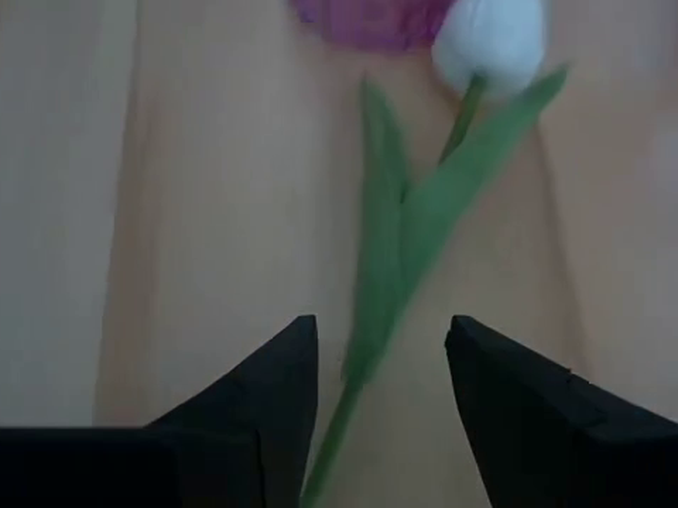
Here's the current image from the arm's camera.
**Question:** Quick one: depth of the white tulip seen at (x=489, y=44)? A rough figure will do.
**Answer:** 14 cm

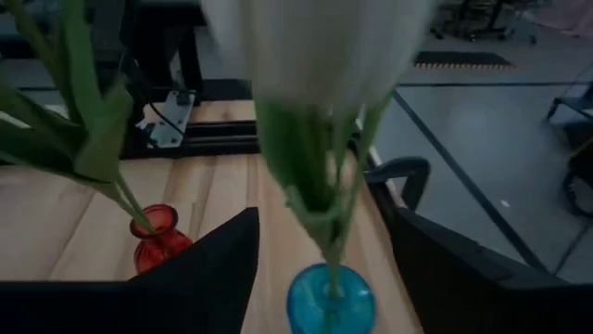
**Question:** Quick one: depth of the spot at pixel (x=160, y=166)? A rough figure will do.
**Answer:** 46 cm

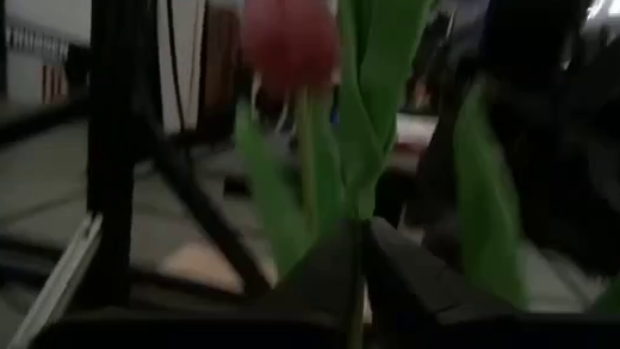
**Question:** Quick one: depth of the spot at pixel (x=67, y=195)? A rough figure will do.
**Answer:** 292 cm

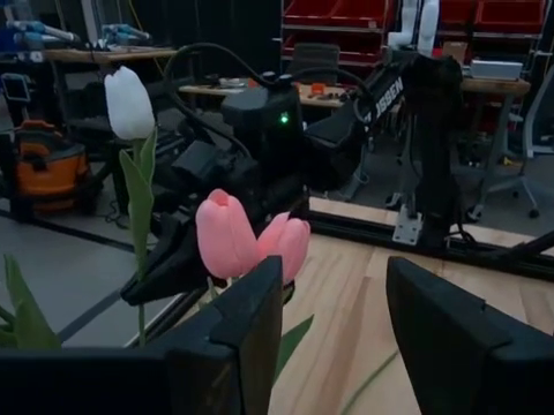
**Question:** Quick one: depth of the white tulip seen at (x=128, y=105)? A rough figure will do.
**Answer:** 26 cm

